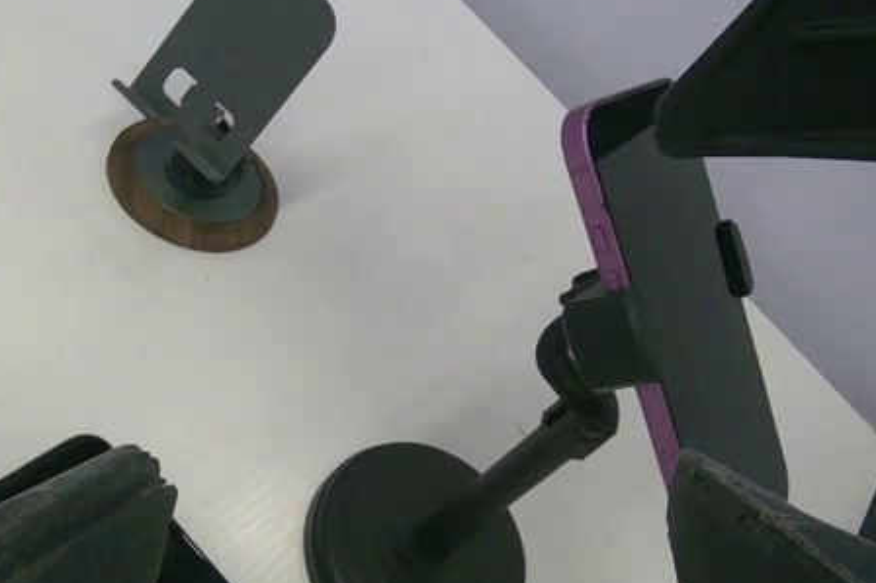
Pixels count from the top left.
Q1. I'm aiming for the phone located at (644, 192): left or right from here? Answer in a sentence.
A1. Horizontally, the phone located at (644, 192) is offset from the gripper to the right.

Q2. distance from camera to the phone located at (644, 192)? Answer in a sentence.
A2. The distance from the camera to the phone located at (644, 192) is 22.9cm.

